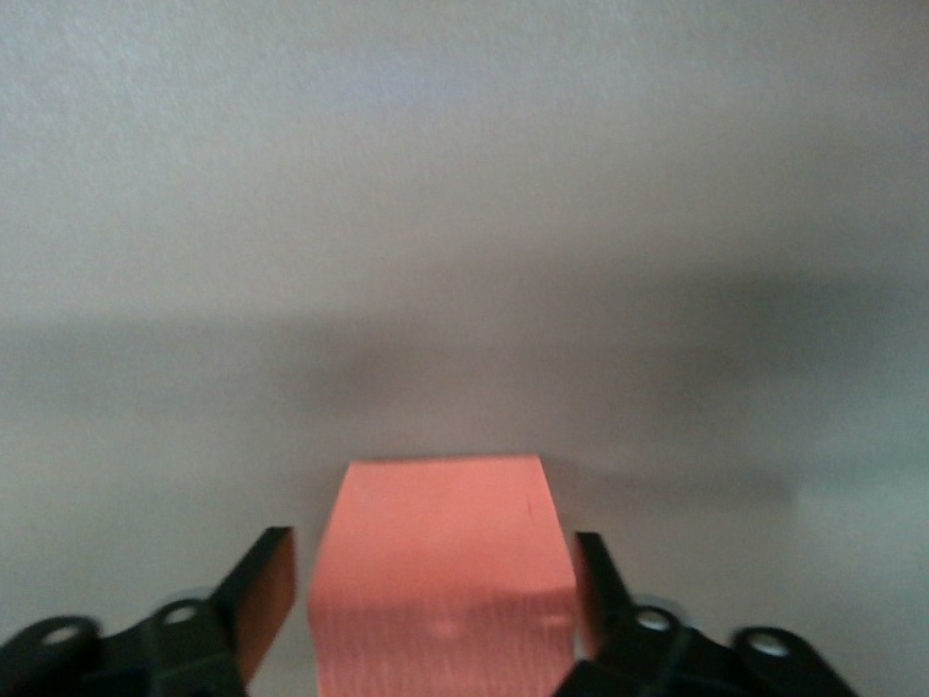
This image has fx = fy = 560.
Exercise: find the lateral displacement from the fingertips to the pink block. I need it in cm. right 0.5
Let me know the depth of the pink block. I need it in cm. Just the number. 12.5
